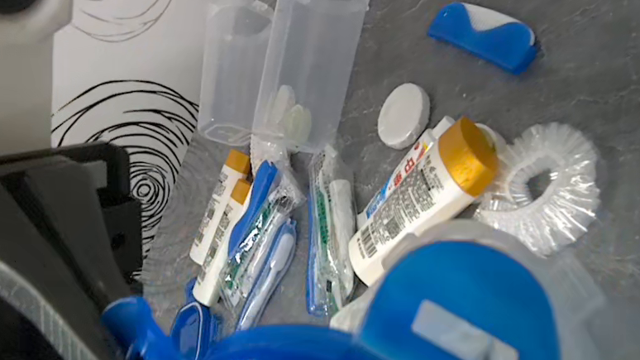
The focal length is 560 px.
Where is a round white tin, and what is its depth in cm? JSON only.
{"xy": [404, 114], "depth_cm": 40.1}
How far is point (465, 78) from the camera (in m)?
0.377
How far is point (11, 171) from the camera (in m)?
0.167
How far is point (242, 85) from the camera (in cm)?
60.1
